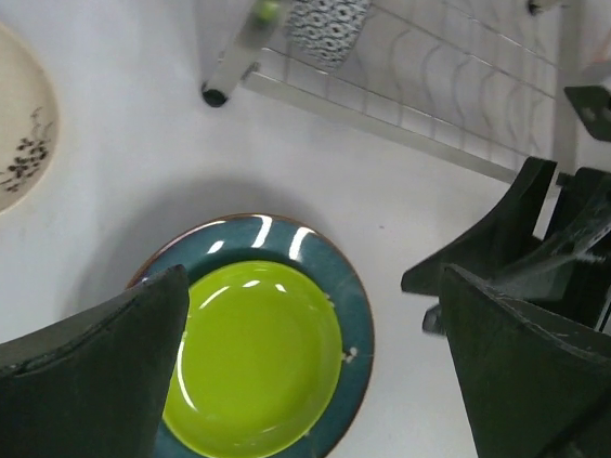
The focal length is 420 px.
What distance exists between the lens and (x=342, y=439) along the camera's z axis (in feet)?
1.267

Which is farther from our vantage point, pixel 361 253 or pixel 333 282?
pixel 361 253

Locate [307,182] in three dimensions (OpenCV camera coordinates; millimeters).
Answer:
(2, -43, 389)

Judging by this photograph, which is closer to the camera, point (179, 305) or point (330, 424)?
point (179, 305)

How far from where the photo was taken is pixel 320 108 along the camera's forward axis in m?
0.400

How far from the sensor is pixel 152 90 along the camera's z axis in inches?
13.24

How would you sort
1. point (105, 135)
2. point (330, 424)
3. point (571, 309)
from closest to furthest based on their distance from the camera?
point (571, 309) → point (105, 135) → point (330, 424)

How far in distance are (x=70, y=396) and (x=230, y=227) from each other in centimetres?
25.1

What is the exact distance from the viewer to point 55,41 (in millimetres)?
310

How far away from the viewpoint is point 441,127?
46.4cm

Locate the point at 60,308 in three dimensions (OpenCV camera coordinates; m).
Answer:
(-0.172, 0.056, 0.300)

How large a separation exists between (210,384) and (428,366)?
227 mm

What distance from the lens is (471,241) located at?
0.880 feet

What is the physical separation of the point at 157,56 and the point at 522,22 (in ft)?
1.542

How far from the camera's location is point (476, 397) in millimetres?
115

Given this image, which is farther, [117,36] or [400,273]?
[400,273]

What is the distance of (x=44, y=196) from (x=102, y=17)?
14.5 cm

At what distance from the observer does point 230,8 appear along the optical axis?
0.369 m

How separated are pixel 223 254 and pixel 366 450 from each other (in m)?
0.233

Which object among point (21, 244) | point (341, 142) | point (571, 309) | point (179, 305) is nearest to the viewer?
point (179, 305)

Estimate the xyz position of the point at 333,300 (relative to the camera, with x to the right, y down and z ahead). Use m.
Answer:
(0.024, 0.062, 0.369)

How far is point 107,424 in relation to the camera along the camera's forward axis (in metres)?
0.094

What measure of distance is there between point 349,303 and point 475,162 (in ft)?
0.789
